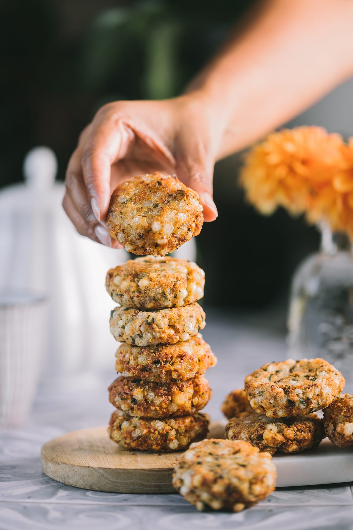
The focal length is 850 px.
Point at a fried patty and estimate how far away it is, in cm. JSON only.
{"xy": [224, 475], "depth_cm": 48.3}
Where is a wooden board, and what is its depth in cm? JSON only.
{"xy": [109, 463], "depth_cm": 54.3}
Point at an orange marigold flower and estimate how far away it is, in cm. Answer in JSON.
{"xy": [291, 168], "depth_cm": 72.9}
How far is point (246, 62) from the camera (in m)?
0.802
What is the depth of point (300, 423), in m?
0.538
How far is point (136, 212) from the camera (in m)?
0.544
